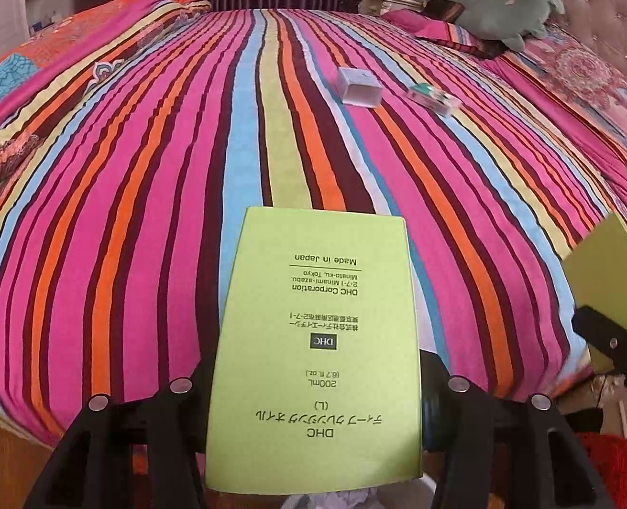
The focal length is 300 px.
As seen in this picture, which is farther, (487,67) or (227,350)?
(487,67)

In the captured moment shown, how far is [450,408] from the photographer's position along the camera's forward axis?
66mm

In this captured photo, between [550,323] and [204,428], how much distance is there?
253mm

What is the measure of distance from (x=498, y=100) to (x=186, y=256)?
2.176 feet

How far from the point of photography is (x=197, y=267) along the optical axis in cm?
18.1

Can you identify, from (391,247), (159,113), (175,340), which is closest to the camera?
(391,247)

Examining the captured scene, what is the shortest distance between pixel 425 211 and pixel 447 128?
18.2 centimetres

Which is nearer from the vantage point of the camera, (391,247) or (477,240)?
(391,247)

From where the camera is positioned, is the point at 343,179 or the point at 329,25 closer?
the point at 343,179

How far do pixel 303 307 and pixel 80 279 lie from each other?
19.3 centimetres

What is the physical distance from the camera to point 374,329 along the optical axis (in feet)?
0.248

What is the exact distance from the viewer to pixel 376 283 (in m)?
0.082

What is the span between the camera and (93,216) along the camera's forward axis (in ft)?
0.655

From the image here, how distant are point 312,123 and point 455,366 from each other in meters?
0.269

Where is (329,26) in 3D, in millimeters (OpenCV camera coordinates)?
(48, -734, 733)

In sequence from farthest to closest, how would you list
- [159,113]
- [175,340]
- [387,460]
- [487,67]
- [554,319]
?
[487,67]
[159,113]
[554,319]
[175,340]
[387,460]

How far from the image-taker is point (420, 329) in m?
0.171

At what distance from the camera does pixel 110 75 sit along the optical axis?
1.343 feet

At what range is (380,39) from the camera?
0.670 m

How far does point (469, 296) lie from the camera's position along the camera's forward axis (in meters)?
0.185

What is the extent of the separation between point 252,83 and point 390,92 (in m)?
0.201

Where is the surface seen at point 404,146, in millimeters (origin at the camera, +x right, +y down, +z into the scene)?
(96, -115, 286)

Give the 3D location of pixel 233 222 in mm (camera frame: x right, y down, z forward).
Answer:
(-57, -23, 204)
